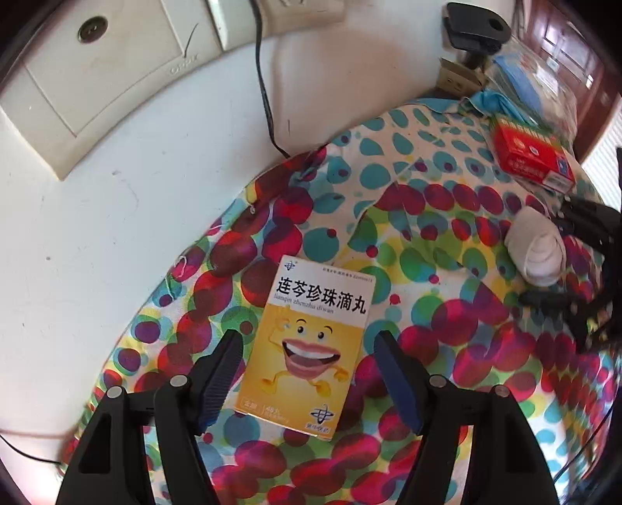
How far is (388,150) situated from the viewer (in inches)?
7.21

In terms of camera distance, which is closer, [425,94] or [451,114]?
[451,114]

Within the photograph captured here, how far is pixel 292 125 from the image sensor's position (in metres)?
0.14

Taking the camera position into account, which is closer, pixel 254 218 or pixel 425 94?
pixel 254 218

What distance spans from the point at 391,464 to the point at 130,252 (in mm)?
197

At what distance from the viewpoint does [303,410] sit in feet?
0.32

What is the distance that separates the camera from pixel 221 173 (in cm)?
12.5

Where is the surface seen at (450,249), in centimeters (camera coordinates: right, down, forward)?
(10.3, -1.4, 14.9)

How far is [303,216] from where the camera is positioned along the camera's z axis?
165 mm

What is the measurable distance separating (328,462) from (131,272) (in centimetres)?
16.3

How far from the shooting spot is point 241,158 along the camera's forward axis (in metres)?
0.13

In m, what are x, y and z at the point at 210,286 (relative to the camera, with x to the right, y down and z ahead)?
(-0.064, 0.012, 0.150)

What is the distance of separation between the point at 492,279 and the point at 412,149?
5.25 inches

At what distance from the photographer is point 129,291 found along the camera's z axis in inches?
4.69

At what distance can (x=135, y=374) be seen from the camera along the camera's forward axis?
130 millimetres

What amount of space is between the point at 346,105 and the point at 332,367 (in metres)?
0.19

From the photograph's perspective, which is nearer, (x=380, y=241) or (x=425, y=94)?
(x=380, y=241)

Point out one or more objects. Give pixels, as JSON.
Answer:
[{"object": "pale wall plate", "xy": [105, 78]}, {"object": "sock", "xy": [539, 249]}, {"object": "red box", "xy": [533, 152]}]
